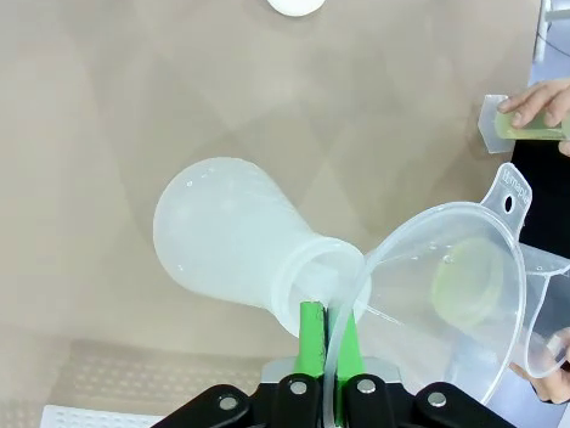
Between point <478, 341> and point <366, 395>, the one closer to the camera is point <366, 395>.
By my estimate, point <280, 395> is 9.8 cm from the camera.
The depth at point <472, 58> is 42.4 cm.
In this photo, of point <372, 152> and point <169, 48>, the one closer to the camera is point <169, 48>.
Relative to the camera, point <374, 209> sits at a depth of 40.0 cm.
distance from point <280, 395> to point <366, 395> is roughly 2.0 cm
